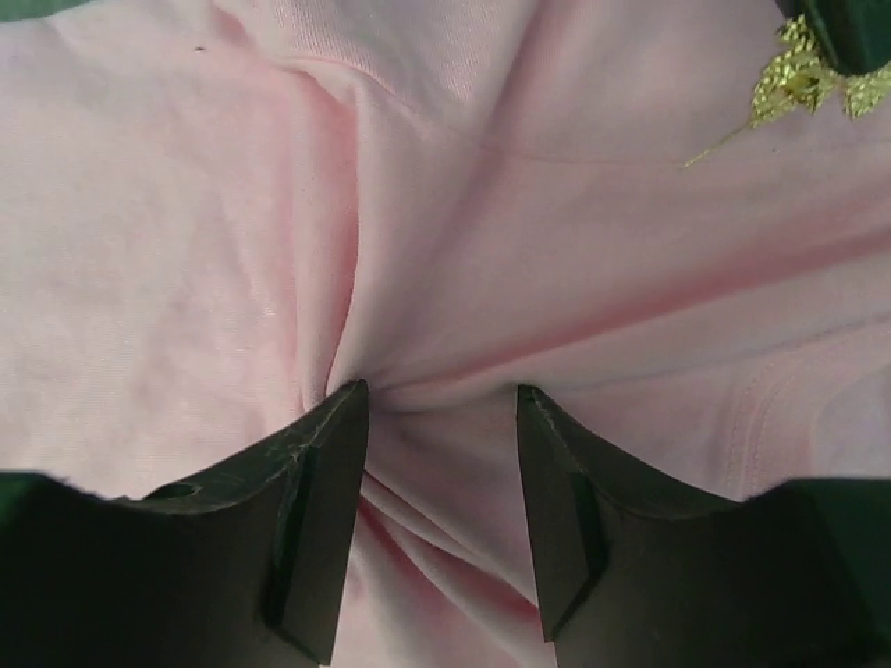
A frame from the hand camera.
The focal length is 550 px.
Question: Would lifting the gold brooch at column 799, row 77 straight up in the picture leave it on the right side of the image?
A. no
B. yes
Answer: B. yes

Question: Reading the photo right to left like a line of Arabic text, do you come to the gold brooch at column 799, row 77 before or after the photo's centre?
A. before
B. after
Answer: A. before

